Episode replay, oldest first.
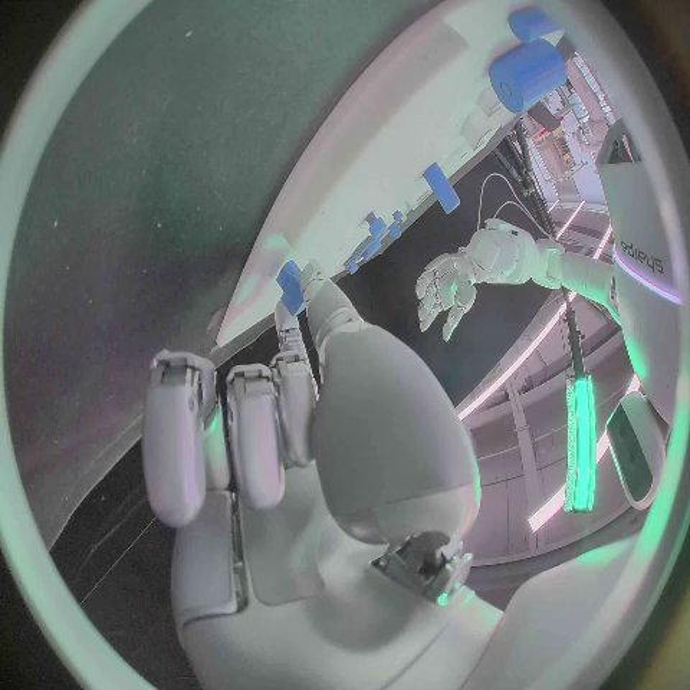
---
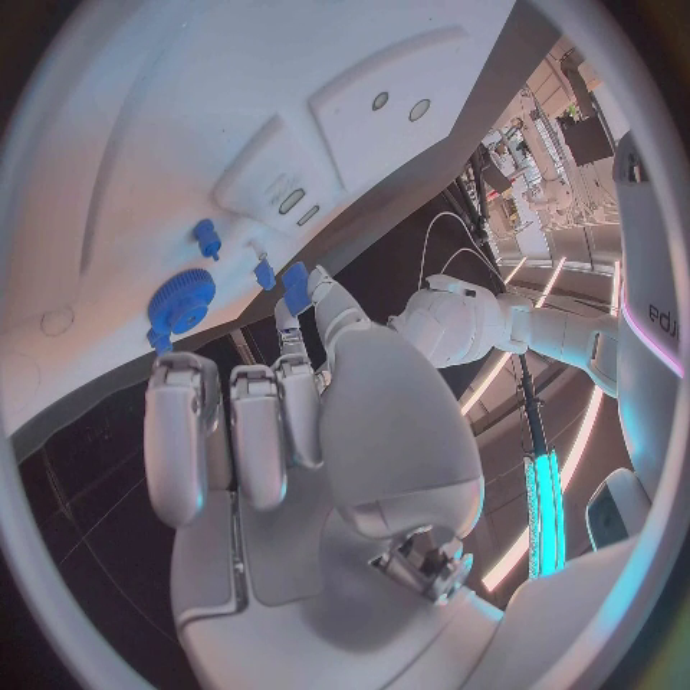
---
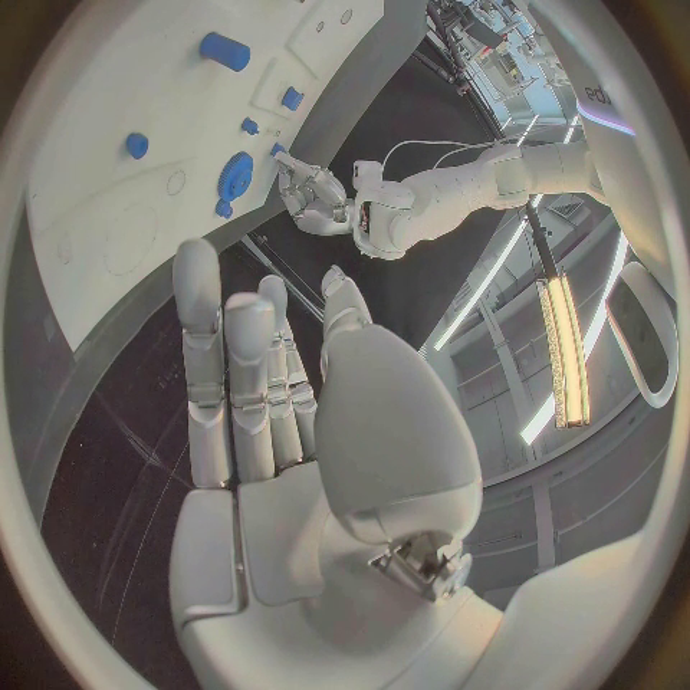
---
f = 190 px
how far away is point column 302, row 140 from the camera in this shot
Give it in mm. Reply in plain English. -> Point column 302, row 140 lies at roughly 318 mm from the camera.
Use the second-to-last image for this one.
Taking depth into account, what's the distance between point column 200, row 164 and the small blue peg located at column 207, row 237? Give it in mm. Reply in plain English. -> From point column 200, row 164 to the small blue peg located at column 207, row 237 it is 42 mm.
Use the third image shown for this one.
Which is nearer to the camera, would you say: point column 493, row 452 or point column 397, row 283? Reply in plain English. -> In the comparison between point column 493, row 452 and point column 397, row 283, the closer to the camera is point column 397, row 283.
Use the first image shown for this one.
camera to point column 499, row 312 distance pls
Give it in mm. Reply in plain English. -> In camera coordinates, point column 499, row 312 has a depth of 1079 mm.
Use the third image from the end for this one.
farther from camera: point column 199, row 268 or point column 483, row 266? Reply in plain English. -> Given point column 199, row 268 and point column 483, row 266, the farther one from the lens is point column 483, row 266.
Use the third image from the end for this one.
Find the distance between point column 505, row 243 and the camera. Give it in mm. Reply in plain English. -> Along the camera's viewing axis, point column 505, row 243 is 260 mm out.
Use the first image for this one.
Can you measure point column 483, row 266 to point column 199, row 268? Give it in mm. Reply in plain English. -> The Euclidean distance from point column 483, row 266 to point column 199, row 268 measures 409 mm.
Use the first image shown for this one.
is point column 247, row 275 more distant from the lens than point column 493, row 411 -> no
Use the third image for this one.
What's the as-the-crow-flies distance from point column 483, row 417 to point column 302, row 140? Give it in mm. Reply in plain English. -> In the real scene, point column 483, row 417 and point column 302, row 140 are separated by 2870 mm, point to point.
